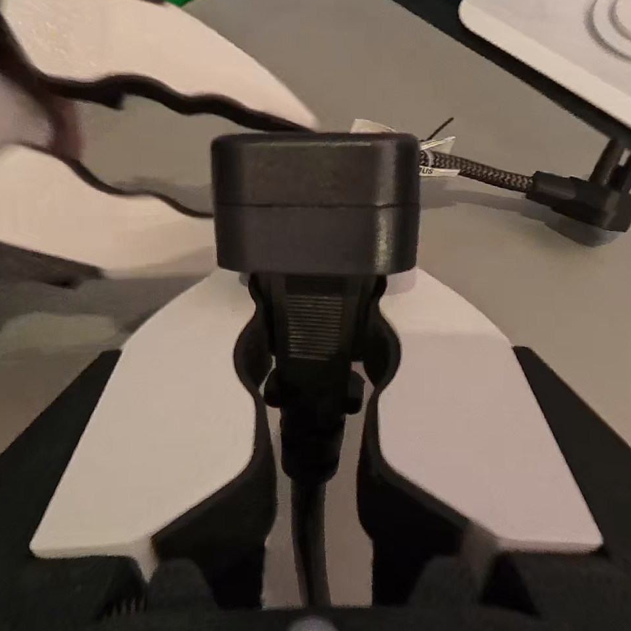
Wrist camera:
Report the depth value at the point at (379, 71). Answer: Roughly 35.2 cm.
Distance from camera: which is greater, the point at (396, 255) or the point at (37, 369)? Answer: The point at (37, 369).
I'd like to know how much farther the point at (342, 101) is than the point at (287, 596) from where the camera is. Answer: Roughly 11.4 cm.
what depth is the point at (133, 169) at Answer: Roughly 34.3 cm.
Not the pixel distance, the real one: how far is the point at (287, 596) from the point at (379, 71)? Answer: Roughly 31.6 cm.
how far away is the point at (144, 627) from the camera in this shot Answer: Roughly 5.4 cm.
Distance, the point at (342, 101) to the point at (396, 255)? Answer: Roughly 28.6 cm.
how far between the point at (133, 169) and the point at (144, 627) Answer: Roughly 33.3 cm.
